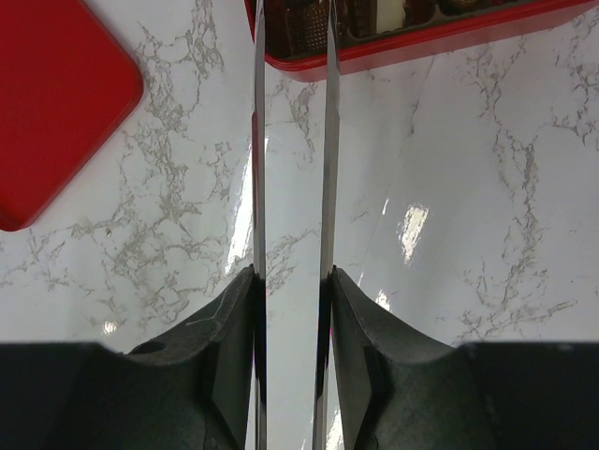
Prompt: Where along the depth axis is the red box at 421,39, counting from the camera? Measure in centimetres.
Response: 17.6cm

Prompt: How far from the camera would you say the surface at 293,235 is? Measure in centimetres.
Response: 26.9cm

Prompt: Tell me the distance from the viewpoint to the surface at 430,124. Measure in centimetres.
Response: 23.3cm

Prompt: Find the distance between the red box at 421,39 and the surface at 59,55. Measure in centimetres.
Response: 25.1cm

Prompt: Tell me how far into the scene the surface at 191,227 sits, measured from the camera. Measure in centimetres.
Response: 28.2cm

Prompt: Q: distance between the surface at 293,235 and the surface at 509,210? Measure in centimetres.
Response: 14.6cm

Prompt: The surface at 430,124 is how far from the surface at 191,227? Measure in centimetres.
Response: 18.6cm

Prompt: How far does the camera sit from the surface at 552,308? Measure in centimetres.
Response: 24.8cm

